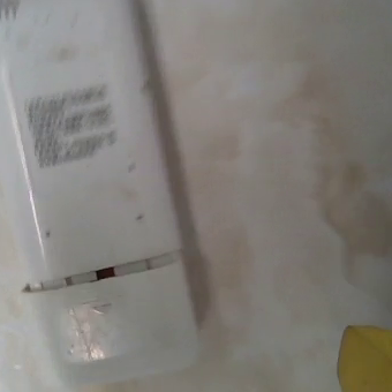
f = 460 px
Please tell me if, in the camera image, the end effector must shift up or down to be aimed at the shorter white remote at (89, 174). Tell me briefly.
Up.

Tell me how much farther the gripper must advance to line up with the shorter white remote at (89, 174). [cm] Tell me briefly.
6.1 centimeters.

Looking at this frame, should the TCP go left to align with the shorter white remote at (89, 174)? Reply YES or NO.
YES

